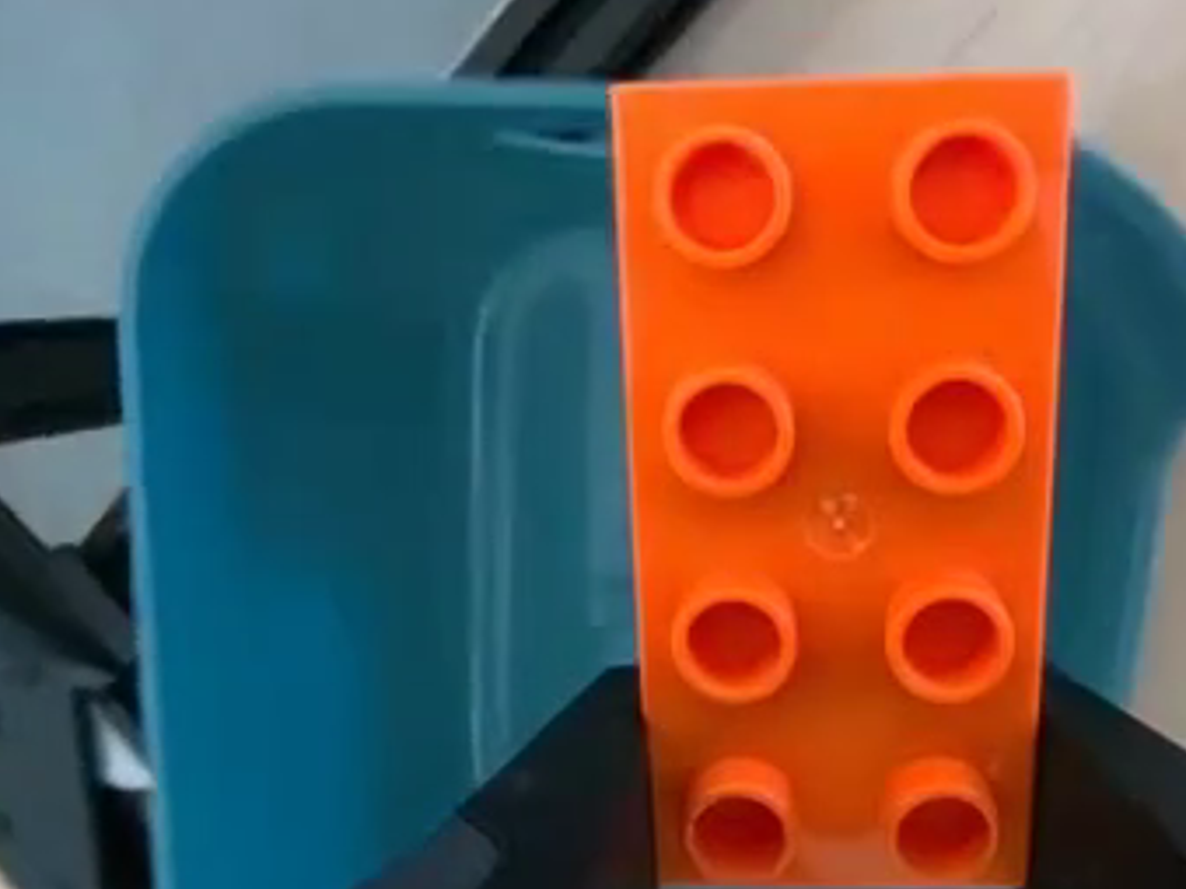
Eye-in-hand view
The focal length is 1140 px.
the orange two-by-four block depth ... 7.2 cm
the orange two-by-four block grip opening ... 2.8 cm
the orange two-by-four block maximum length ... 5.6 cm
